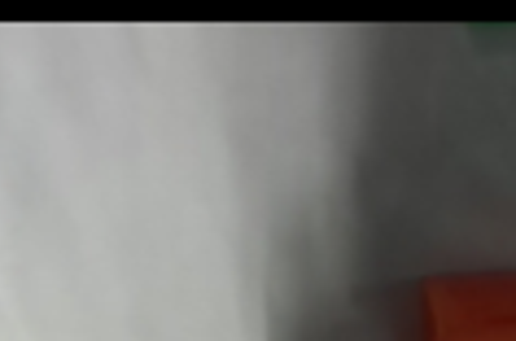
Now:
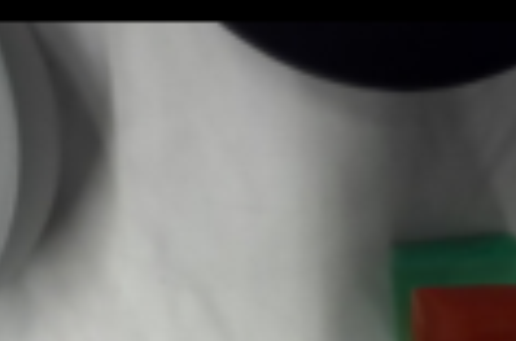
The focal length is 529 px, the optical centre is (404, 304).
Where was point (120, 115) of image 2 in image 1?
out of view
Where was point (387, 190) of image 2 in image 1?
out of view
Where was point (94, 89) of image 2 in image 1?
out of view
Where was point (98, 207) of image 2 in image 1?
out of view
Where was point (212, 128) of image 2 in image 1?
out of view
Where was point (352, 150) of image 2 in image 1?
out of view
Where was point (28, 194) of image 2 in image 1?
out of view
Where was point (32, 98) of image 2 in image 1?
out of view
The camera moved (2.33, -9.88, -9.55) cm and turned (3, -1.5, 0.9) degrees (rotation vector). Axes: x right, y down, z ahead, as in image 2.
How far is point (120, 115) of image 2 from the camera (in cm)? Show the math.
Same point in image 1: out of view, so can't triangulate
Depth by eye ≈ 21.8 cm
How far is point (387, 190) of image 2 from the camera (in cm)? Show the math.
Same point in image 1: out of view, so can't triangulate
Depth by eye ≈ 22.8 cm
